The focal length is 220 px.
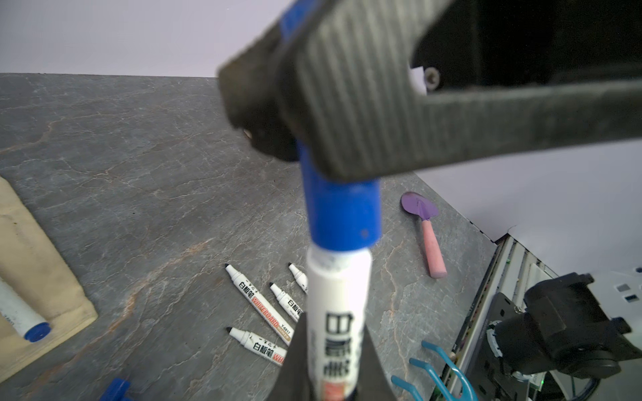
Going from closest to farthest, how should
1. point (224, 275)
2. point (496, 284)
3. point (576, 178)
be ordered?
point (224, 275)
point (496, 284)
point (576, 178)

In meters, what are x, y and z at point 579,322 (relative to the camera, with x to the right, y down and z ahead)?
(0.271, 0.125, 0.240)

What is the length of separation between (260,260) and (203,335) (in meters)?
0.095

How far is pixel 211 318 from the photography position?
0.239 metres

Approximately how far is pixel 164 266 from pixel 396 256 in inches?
13.07

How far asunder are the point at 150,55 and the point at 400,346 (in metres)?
0.661

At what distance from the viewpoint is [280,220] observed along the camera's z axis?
35.1cm

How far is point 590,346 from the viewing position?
22.8 cm

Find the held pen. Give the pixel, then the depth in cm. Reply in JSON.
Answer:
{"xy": [335, 312], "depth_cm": 4.8}

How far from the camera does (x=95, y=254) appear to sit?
0.239m

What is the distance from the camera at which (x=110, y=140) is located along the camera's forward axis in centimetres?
33.8

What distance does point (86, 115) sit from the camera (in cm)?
35.1

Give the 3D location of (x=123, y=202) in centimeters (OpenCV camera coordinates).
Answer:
(-25.6, 0.6, 28.6)

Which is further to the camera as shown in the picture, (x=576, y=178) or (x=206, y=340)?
(x=576, y=178)

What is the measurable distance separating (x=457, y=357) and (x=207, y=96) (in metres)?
0.633

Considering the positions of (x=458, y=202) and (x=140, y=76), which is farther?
(x=458, y=202)

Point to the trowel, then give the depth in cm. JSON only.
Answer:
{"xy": [427, 236], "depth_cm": 41.0}

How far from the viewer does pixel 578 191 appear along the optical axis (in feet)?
1.517

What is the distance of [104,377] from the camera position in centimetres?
18.7
